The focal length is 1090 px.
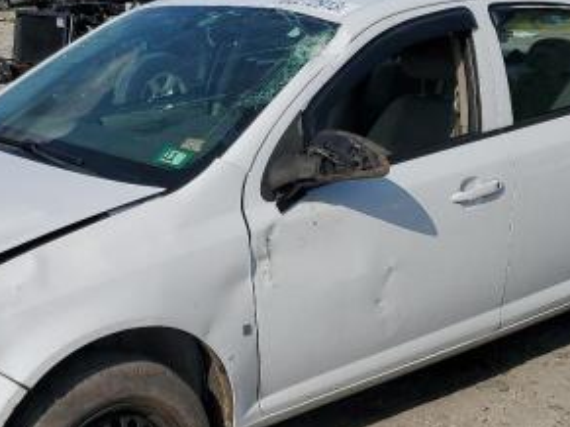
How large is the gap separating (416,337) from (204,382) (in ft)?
2.94

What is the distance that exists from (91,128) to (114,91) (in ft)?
0.91

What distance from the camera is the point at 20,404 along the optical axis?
2.87 metres

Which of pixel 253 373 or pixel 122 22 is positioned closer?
pixel 253 373

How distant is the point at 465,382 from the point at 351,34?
171cm

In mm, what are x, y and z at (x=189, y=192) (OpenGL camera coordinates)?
(-286, 61, -3235)

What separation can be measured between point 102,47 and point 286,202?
1.34m

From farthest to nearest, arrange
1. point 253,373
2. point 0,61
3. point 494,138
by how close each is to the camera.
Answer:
point 0,61 > point 494,138 > point 253,373

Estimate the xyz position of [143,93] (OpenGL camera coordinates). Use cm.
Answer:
(-51, 44, -394)

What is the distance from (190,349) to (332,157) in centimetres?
72

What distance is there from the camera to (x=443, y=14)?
4065 millimetres

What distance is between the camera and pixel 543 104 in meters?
4.39

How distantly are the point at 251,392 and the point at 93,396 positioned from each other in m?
0.62

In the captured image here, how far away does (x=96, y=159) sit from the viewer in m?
3.52

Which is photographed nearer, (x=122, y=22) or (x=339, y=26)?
(x=339, y=26)

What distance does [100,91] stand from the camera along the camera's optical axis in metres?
4.03

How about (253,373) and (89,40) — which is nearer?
(253,373)

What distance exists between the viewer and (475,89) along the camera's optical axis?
4.10m

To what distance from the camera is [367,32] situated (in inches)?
149

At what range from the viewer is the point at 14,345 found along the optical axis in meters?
2.81

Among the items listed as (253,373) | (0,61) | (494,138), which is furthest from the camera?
(0,61)

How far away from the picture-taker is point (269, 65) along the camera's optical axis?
3709 mm

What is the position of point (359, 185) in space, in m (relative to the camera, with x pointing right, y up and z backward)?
(0.24, 0.09, -3.60)
